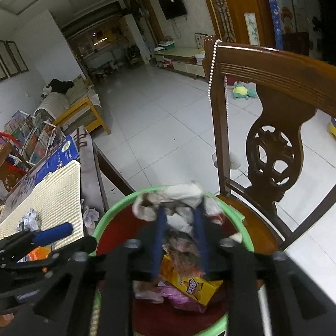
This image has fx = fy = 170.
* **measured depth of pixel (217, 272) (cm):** 6
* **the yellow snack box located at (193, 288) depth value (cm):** 27
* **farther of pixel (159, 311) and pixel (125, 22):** pixel (125, 22)
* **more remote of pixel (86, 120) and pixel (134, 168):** pixel (86, 120)
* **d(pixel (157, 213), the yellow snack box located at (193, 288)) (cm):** 27
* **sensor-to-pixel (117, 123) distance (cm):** 227
